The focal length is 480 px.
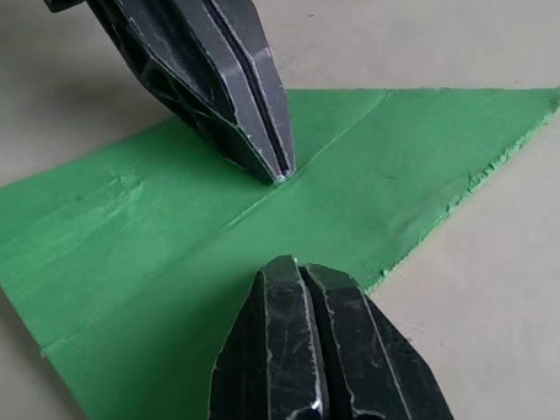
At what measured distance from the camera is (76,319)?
0.10 metres

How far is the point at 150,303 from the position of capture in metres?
0.10

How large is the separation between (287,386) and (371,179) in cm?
7.5

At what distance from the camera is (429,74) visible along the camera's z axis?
5.96 inches

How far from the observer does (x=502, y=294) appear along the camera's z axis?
0.11 m

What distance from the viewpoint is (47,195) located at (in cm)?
11.8

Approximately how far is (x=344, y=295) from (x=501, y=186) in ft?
0.23

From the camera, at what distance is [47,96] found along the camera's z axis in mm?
144

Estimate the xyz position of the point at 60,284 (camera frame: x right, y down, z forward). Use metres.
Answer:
(-0.049, 0.017, 0.105)

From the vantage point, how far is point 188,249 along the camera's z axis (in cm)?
11.4

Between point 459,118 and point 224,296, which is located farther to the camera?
point 459,118

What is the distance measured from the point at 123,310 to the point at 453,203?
0.269ft

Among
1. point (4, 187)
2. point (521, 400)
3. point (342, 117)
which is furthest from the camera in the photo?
point (342, 117)

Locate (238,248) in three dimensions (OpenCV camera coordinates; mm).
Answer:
(-10, 9, 115)

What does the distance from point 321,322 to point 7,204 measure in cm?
8.6

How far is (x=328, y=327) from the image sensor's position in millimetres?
70

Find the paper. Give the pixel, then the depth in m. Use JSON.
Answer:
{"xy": [389, 160], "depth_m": 0.129}

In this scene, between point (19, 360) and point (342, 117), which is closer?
point (19, 360)
